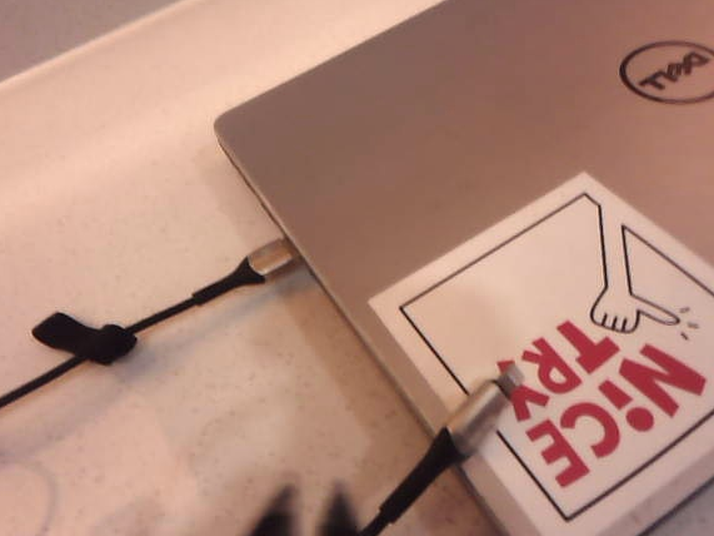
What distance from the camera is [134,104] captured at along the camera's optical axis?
0.32 m

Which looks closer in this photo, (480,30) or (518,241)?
(518,241)

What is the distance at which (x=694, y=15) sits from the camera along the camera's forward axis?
243mm

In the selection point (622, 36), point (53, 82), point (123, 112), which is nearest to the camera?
point (622, 36)

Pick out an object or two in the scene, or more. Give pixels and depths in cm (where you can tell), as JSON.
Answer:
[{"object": "sticker", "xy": [580, 376], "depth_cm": 15.6}, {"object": "charging cable", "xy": [180, 307]}, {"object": "plug", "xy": [275, 257], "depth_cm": 21.5}]

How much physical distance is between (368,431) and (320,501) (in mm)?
25

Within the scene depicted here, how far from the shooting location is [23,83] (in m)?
0.36

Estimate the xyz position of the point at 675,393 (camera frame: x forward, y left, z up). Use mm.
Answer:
(148, -84, -33)

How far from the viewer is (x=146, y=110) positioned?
315 mm

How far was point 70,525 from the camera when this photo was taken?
180 mm

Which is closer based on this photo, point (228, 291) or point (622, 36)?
point (228, 291)

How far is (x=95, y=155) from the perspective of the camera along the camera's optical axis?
0.30 m

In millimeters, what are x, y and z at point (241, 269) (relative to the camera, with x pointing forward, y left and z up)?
(213, 43, -1)

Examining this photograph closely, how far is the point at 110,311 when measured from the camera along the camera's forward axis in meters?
0.23

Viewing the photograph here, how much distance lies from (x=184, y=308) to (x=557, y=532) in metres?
0.14

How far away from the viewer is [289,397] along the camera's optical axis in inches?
7.62

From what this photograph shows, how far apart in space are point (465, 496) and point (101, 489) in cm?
11.6

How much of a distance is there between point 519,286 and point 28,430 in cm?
17.8
